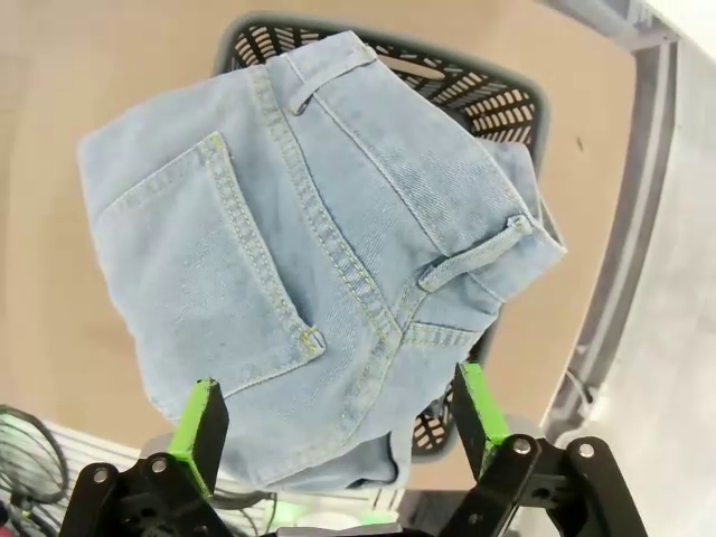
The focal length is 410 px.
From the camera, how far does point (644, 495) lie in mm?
1044

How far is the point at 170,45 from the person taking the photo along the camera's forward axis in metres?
0.313

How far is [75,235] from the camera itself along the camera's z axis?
1.150 ft

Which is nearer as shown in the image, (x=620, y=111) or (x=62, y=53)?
(x=62, y=53)

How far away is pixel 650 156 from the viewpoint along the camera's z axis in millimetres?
1294

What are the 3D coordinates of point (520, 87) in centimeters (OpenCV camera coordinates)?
(11.1, -13.0, 24.2)

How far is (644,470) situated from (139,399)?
5.126ft

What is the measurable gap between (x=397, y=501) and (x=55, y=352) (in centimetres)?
60.3

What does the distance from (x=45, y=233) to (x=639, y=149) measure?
1.804 metres

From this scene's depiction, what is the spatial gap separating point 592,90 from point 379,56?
269 millimetres

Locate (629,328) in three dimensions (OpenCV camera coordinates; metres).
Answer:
(1.090, 0.201, 1.371)

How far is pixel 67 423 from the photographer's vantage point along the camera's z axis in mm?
407

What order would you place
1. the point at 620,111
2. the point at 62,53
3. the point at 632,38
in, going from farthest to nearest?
the point at 632,38, the point at 620,111, the point at 62,53

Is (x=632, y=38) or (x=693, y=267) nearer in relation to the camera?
(x=632, y=38)

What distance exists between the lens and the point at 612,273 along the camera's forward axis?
1.417 m

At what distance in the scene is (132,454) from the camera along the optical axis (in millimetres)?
587

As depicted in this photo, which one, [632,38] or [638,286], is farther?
[638,286]

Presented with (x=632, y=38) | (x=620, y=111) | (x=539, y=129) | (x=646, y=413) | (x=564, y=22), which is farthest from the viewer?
(x=646, y=413)

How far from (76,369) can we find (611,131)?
67.3cm

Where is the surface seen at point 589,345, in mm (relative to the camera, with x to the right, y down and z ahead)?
(962, 278, 1490)

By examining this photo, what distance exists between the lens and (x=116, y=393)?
15.82 inches

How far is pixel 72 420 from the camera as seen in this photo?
1.332 feet

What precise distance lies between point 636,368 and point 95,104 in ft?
5.669
